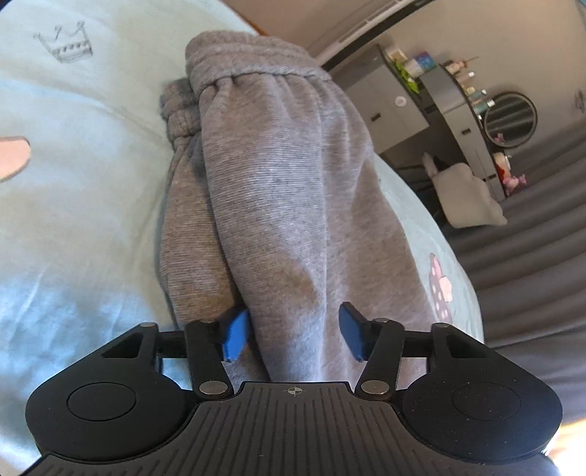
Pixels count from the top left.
Q: how far between point x=333, y=50 and point x=333, y=432
Give it in mm. A rough figure will do.
A: 1601 mm
Q: How far away from the viewer does point x=456, y=152 sit? Give it in mm. A rough figure will do.
A: 1385 mm
Q: depth from camera for point x=333, y=50
Give it in mm. A rough figure will do.
A: 1223 mm
Q: Depth to point x=380, y=82, please. Give it in mm. A rough figure will do.
A: 1144 mm
Q: Give the 3D distance separating point x=380, y=82 and point x=456, y=152. Give it in mm. A rough figure will do.
A: 643 mm
Q: Has point x=485, y=308 got more than 600 mm of space between it and the camera? True or false?
A: true
Q: Measure point x=95, y=212 to point x=154, y=137, straight line. Give it in mm. A rough figure will do.
A: 67 mm
